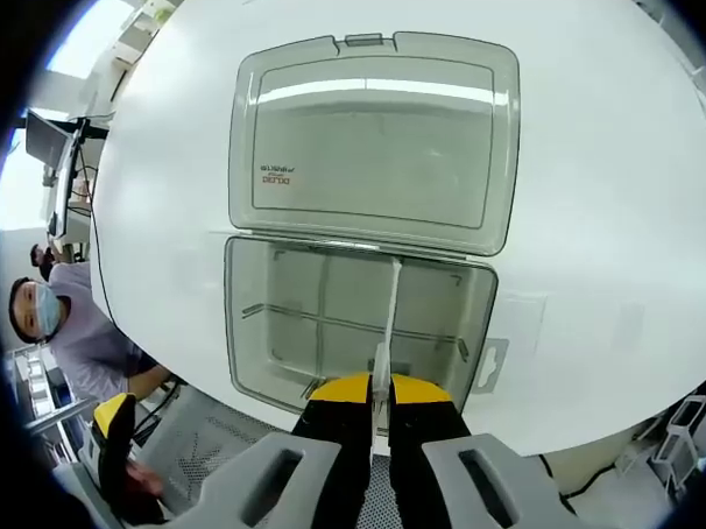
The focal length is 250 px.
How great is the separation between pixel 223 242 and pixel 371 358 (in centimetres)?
16.3

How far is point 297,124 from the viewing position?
12.4 cm

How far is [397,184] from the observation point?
4.84 inches

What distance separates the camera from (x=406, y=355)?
17.0cm

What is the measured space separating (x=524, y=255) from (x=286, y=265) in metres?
0.18

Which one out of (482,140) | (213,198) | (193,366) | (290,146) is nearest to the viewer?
(482,140)

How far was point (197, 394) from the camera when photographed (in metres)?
0.24

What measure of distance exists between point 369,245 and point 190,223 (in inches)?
7.98

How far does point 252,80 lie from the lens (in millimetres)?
114

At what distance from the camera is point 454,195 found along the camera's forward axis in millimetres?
117

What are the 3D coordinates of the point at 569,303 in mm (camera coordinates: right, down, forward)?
(168, 31, 135)

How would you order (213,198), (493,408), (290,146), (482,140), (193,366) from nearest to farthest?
(482,140), (290,146), (493,408), (213,198), (193,366)

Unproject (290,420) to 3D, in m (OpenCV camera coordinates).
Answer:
(-0.065, 0.155, 0.205)

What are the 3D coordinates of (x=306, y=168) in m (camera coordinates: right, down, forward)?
(-0.027, -0.055, 0.133)

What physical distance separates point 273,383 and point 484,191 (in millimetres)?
197

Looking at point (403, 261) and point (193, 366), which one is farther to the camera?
point (193, 366)

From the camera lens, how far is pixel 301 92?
0.379 ft

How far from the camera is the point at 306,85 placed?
0.11m

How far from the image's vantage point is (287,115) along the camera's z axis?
4.86 inches

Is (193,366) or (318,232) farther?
(193,366)

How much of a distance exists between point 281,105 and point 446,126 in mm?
96

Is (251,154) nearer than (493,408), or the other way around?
(251,154)

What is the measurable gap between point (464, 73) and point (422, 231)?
0.09 metres
